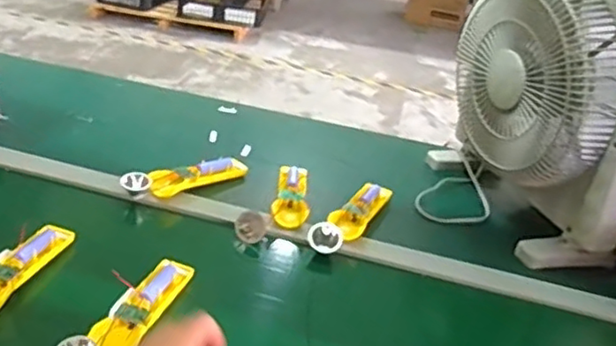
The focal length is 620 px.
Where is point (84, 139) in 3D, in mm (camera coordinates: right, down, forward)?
(-397, -59, 1069)

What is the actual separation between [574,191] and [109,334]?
2.077 ft

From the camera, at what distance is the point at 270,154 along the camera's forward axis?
3.677 ft

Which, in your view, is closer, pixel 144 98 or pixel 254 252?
pixel 254 252

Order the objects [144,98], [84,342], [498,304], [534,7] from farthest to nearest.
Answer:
[144,98]
[498,304]
[534,7]
[84,342]

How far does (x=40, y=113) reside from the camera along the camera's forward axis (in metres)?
1.06

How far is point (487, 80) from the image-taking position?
96.4 centimetres

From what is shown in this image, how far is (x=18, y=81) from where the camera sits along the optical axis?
1090 mm

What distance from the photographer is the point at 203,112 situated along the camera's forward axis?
120.2cm

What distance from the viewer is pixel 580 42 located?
31.70 inches

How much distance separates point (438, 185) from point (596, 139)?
0.880ft

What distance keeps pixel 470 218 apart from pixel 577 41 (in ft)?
1.01

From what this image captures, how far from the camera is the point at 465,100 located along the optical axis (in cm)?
105.8

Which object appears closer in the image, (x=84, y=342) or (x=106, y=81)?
(x=84, y=342)

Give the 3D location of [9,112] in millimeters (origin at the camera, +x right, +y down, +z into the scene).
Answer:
(-515, -104, 1023)

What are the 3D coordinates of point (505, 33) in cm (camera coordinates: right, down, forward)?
(28.3, -20.5, 92.1)

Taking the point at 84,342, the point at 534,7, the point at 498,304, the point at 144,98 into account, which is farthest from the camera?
the point at 144,98

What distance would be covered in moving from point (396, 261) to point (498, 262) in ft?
0.49

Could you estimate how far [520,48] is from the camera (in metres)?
0.89

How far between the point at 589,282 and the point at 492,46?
0.35 meters

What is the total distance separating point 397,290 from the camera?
1093 millimetres

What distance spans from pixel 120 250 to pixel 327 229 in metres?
0.30

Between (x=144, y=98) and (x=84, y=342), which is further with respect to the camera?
(x=144, y=98)
